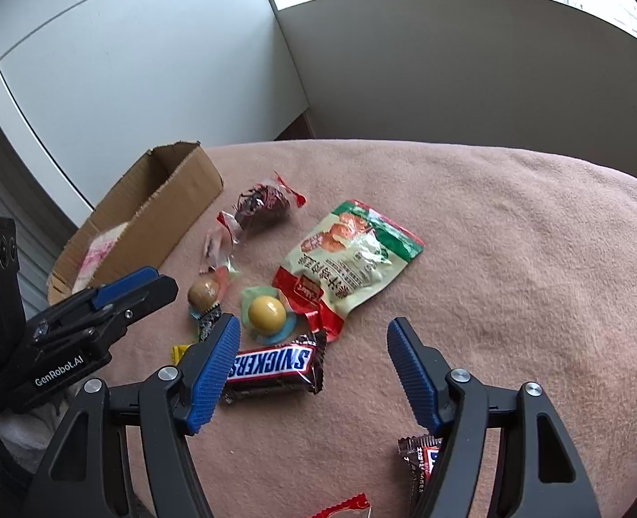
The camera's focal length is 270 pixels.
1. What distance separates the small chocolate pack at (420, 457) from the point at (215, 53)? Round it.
roughly 26 in
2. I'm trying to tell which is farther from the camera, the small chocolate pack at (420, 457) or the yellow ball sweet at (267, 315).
the yellow ball sweet
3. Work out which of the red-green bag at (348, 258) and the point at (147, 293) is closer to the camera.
the point at (147, 293)
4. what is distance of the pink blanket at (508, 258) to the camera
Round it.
roughly 6 in
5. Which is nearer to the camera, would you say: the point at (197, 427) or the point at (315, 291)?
the point at (197, 427)
